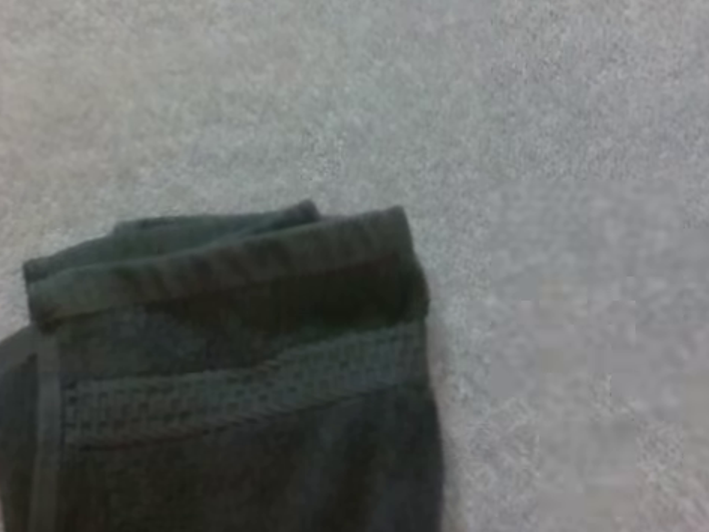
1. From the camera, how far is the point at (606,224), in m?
0.34 m from the camera.
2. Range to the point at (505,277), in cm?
The camera is 33 cm from the point at (505,277).
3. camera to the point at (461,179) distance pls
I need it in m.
It's 0.34 m away.
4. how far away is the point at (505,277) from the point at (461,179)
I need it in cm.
Around 4 cm, point to point.
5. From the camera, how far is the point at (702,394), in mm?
The depth is 319 mm.
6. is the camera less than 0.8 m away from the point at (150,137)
yes
